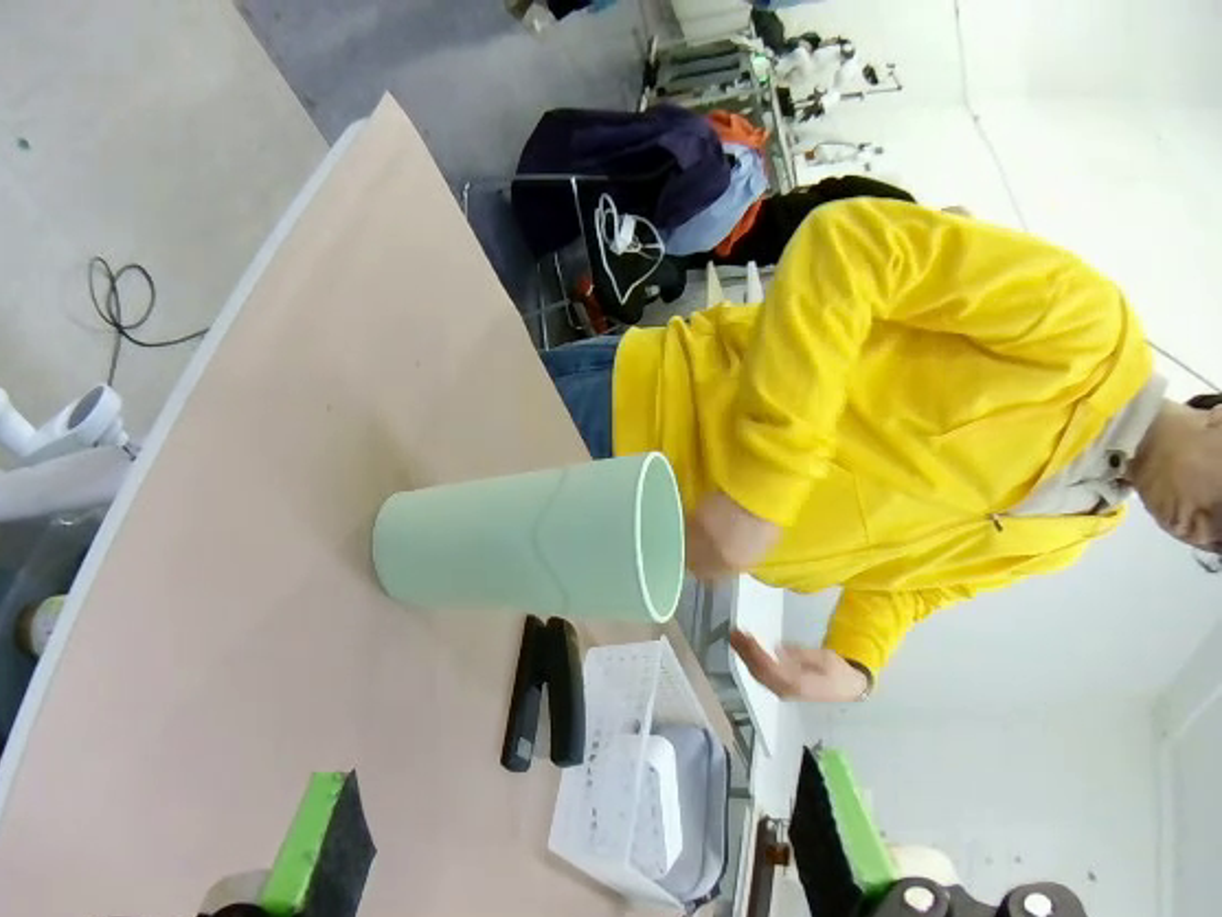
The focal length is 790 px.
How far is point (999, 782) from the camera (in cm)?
328.9
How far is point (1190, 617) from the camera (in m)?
2.451
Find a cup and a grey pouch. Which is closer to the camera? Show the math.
Cup: at (580, 538), depth ≈ 37.9 cm
Grey pouch: at (703, 757), depth ≈ 83.2 cm
Comparison: 37.9 < 83.2
Closer: cup
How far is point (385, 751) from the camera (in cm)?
44.7
